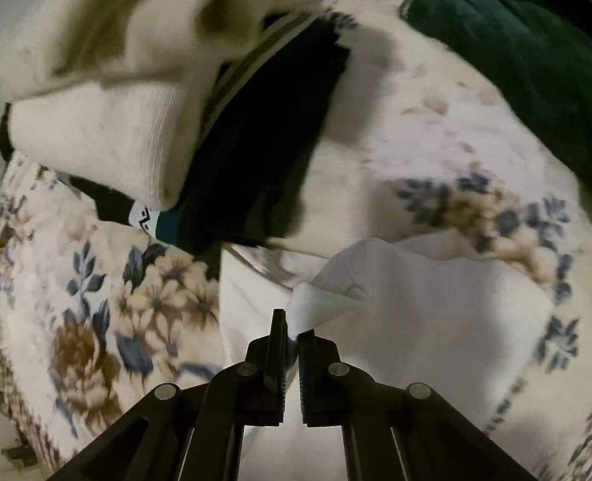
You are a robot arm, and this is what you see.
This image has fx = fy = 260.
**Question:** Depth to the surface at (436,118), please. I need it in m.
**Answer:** 0.181 m.

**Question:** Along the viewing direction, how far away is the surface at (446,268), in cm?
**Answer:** 15.1 cm.

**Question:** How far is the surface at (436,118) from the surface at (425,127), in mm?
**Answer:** 17 mm.

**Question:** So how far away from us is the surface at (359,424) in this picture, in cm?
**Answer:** 5.0 cm.

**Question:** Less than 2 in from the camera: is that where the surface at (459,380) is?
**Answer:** No.

